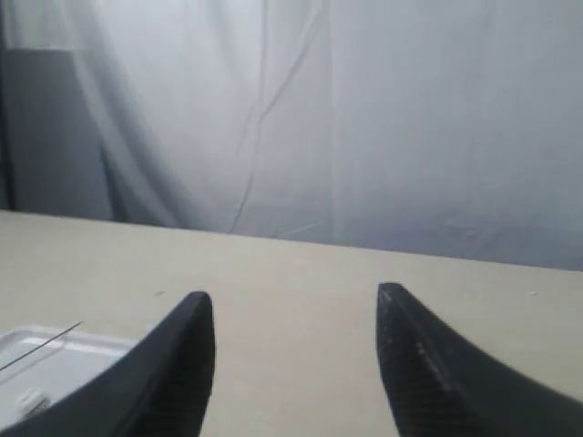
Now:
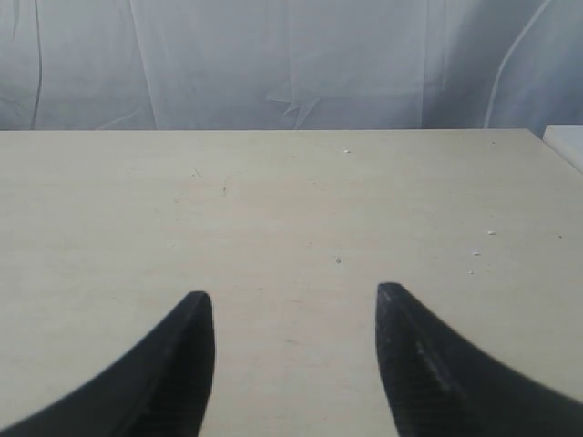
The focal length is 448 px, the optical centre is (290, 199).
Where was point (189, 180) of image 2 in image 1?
[368, 301]
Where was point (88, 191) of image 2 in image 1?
[281, 299]
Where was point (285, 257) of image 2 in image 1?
hidden
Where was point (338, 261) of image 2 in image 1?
hidden
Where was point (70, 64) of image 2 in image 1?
[273, 180]
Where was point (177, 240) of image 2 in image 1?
[358, 365]
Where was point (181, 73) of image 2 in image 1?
[364, 194]
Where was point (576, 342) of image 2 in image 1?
out of view
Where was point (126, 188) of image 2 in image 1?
[312, 300]
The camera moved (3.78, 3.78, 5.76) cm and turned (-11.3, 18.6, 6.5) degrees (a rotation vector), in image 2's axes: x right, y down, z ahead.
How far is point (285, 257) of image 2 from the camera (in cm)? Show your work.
In image 1: hidden, so can't triangulate
Estimated depth ≈ 42.6 cm
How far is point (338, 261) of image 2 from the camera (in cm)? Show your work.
In image 1: hidden, so can't triangulate
Estimated depth ≈ 41.9 cm
